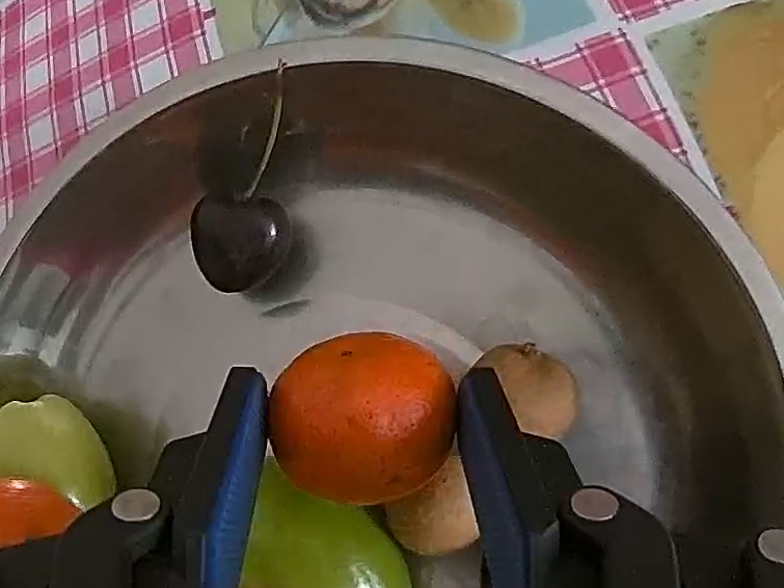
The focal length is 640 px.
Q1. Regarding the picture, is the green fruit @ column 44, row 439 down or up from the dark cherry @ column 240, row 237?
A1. down

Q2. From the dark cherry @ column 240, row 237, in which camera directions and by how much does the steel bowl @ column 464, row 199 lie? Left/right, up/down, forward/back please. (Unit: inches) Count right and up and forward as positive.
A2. [2.3, 0.4, 0.1]

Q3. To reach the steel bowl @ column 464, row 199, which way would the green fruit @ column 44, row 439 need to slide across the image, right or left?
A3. right

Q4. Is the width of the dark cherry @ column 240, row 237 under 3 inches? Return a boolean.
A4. true

